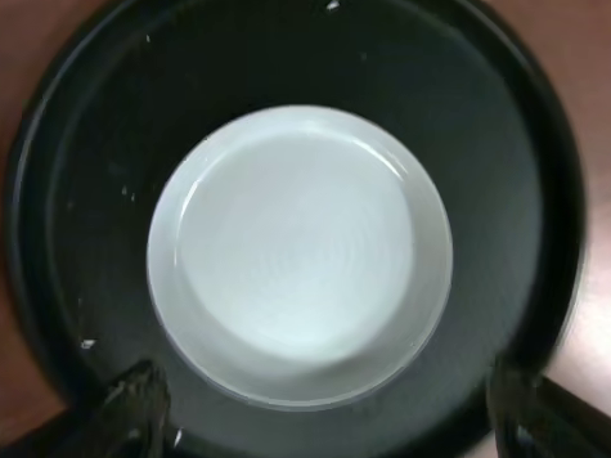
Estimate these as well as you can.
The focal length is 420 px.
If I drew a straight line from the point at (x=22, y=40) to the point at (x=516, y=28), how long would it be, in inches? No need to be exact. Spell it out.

thirteen inches

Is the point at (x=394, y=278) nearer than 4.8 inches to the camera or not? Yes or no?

no

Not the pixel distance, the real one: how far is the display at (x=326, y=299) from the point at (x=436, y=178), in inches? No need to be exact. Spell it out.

no display visible

